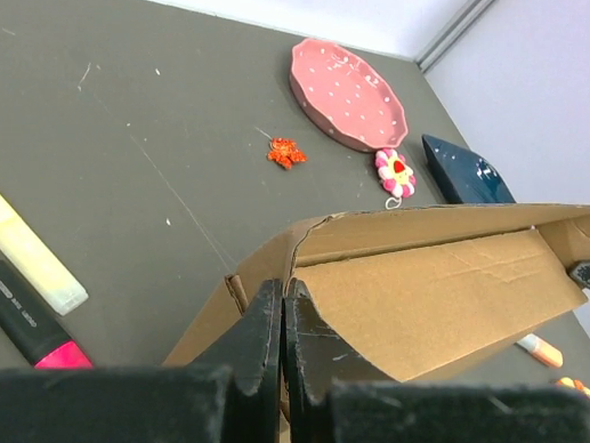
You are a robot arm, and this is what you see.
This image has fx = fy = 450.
Give the depth of the black-pink marker @ (24,316) relative to the camera.
a. 0.270 meters
b. 0.078 meters
c. 0.145 meters
a
Is the yellow marker @ (17,243) at less than 0.2 meters from the camera?
a. No
b. Yes
a
What's the camera depth reading for the spot at pixel (371,167)?
a. 0.588 meters
b. 1.266 meters
c. 1.857 meters
d. 0.863 meters
a
From the camera, how far is the spot at pixel (154,194)?
a. 0.387 meters
b. 0.735 meters
a
I'd like to know the distance between the spot at pixel (570,5) and the yellow marker @ (17,243).
a. 0.818 meters
b. 0.409 meters
a
